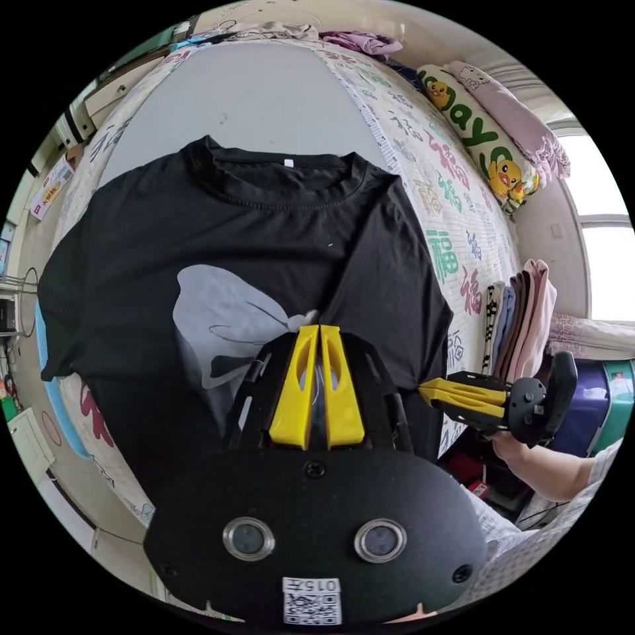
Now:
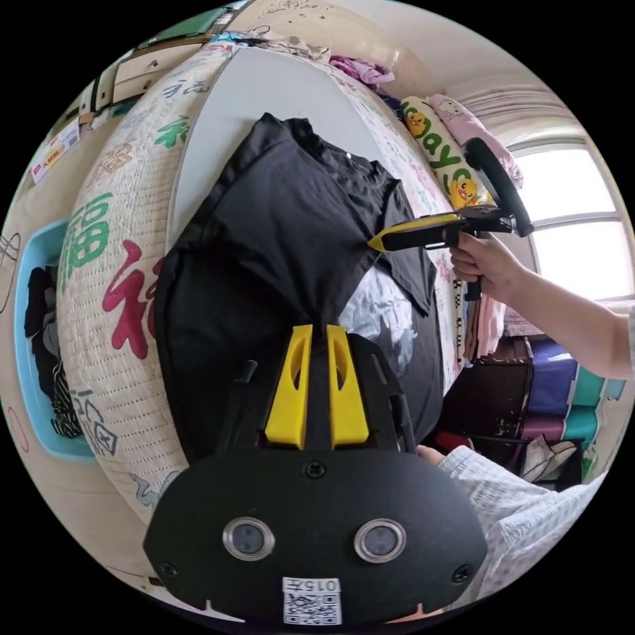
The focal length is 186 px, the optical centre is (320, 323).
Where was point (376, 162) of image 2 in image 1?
[353, 156]
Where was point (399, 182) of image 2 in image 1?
[396, 179]
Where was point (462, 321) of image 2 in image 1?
[490, 360]
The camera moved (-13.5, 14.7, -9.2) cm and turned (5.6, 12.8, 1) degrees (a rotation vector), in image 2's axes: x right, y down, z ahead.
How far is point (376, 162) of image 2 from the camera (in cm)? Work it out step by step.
In image 1: (353, 156)
Lens distortion: too large to triangulate
Depth ≈ 31.9 cm
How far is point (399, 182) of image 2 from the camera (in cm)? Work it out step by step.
In image 1: (396, 179)
Lens distortion: too large to triangulate
Depth ≈ 34.6 cm
